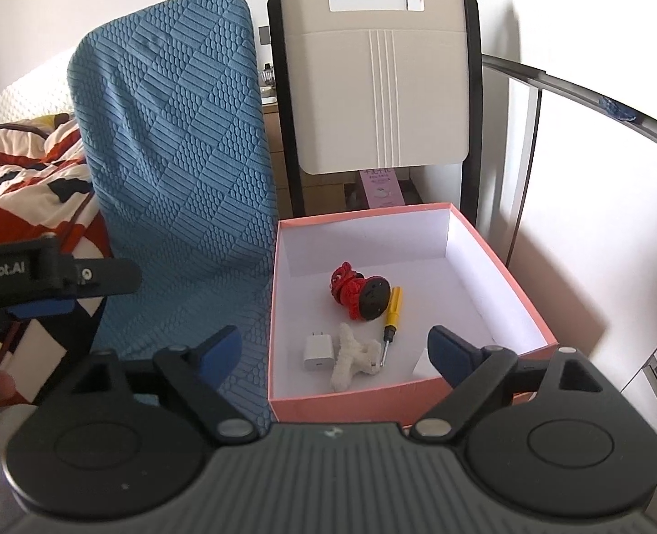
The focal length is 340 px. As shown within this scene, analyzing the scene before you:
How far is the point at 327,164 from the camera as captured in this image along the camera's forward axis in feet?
1.761

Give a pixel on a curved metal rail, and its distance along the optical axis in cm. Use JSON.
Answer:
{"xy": [577, 89], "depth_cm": 32.7}

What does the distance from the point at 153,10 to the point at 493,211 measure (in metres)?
0.780

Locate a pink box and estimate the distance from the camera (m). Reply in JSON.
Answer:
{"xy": [507, 282], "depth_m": 0.427}

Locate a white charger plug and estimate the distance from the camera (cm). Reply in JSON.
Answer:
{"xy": [317, 353], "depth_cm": 46.1}

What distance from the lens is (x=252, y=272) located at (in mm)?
640

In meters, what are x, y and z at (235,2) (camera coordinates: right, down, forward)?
(-0.139, -0.386, 0.368)

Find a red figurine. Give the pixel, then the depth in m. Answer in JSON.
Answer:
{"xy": [360, 294], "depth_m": 0.505}

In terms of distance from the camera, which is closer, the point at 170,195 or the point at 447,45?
the point at 447,45

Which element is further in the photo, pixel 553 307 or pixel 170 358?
pixel 553 307

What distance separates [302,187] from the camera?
549 mm

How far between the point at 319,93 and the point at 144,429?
19.93 inches

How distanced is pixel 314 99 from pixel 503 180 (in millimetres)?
416

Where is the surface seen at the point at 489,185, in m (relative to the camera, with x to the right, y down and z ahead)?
(0.359, -0.180, 0.675)

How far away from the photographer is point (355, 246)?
0.605 meters

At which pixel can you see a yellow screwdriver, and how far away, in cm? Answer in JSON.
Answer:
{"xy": [392, 317], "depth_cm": 53.5}

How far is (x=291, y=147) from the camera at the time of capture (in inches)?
20.08

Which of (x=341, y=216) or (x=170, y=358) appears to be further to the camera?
(x=341, y=216)

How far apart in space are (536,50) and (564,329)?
494 mm

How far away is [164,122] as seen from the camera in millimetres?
475

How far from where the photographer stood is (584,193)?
392mm

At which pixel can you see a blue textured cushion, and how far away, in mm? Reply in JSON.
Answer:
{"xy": [180, 187], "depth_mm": 542}

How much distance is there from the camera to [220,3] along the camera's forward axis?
0.367 meters
